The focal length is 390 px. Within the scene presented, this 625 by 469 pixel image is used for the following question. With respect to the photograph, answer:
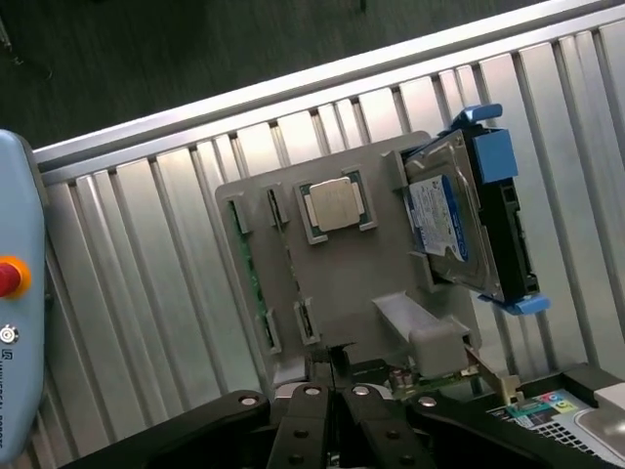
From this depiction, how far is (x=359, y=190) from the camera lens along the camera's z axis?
1.146ft

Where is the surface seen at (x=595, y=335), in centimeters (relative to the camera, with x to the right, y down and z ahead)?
(28.1, 9.6, 37.7)

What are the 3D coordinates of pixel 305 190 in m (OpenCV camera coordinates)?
(-0.006, -0.044, 0.348)

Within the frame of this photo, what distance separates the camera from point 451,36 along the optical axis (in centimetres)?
36.2

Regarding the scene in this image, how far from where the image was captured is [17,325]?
0.33 meters

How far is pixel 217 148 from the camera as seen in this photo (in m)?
0.36

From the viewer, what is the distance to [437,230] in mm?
289

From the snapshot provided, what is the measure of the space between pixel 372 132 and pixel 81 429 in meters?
0.40

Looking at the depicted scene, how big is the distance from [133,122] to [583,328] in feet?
1.58

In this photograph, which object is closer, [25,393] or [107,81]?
[25,393]

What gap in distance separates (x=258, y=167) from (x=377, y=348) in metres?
0.20

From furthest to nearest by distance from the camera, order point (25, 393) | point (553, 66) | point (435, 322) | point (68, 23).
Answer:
point (68, 23)
point (553, 66)
point (25, 393)
point (435, 322)

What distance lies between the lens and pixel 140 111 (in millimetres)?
1191

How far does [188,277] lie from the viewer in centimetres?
36.8

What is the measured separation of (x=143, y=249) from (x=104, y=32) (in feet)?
3.76

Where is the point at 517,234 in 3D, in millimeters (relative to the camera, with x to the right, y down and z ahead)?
(115, -3, 214)

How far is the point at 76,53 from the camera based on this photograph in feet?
3.87

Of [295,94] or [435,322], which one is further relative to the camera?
[295,94]

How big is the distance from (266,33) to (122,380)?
1129 millimetres

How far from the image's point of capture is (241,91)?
0.36 m

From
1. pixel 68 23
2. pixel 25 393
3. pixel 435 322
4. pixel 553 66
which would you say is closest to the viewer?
pixel 435 322

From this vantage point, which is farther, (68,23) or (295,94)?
(68,23)

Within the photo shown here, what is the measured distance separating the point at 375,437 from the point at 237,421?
0.03 m
